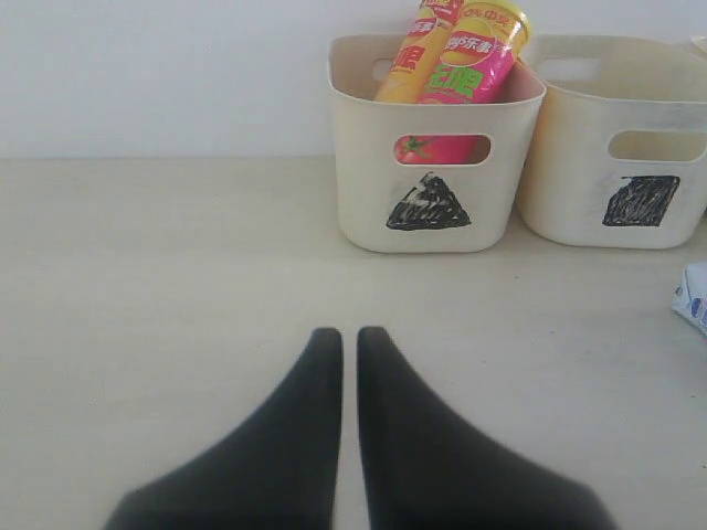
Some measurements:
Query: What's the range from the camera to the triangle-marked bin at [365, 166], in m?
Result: Somewhere near 0.440 m.
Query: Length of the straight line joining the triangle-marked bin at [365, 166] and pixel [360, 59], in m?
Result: ~0.230 m
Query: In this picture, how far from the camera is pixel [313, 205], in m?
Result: The camera is 0.575 m from pixel [313, 205].
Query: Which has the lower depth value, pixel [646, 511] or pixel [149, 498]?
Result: Looks like pixel [149, 498].
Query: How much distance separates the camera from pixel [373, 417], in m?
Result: It's 0.077 m away.
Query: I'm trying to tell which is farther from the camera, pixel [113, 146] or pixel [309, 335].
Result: Pixel [113, 146] is the more distant one.
